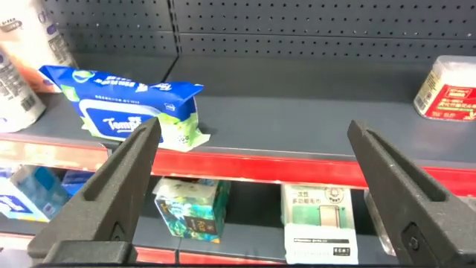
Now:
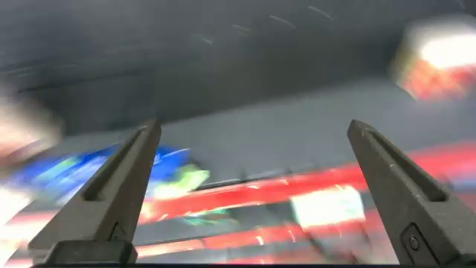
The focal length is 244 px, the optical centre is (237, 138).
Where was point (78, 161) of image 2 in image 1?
[97, 75]
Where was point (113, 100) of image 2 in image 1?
[138, 72]
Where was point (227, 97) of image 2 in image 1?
[246, 87]
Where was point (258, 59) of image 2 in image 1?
[281, 66]
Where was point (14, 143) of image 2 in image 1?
[37, 72]
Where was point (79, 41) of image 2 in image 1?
[128, 16]
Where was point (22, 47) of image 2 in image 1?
[78, 10]
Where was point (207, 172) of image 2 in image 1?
[212, 135]
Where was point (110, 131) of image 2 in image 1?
hidden
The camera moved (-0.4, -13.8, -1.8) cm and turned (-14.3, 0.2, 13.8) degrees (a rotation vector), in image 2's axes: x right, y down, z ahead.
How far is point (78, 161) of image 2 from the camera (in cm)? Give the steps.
In image 1: (97, 75)
Lens distortion: small
Corrected for the turn = (97, 75) rotated by (14.3, -0.2, -13.8) degrees = (64, 45)
Disparity in y = 45 - 161 = -116 px
Pixels from centre = 45 - 138 = -93 px
Depth = (focal length * move down - pixels from centre * move ahead) / disparity = (244 * (-13.8) - (-93) * (-1.8)) / (-116) = (-3367.2 - 167.4) / (-116) = -3534.6 / (-116) = 30.5 cm
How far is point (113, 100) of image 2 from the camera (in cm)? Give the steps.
In image 1: (138, 72)
Lens distortion: small
Corrected for the turn = (138, 72) rotated by (14.3, -0.2, -13.8) degrees = (106, 30)
Disparity in y = 30 - 100 = -70 px
Pixels from centre = 30 - 138 = -108 px
Depth = (focal length * move down - pixels from centre * move ahead) / disparity = (244 * (-13.8) - (-108) * (-1.8)) / (-70) = (-3367.2 - 194.4) / (-70) = -3561.6 / (-70) = 50.9 cm
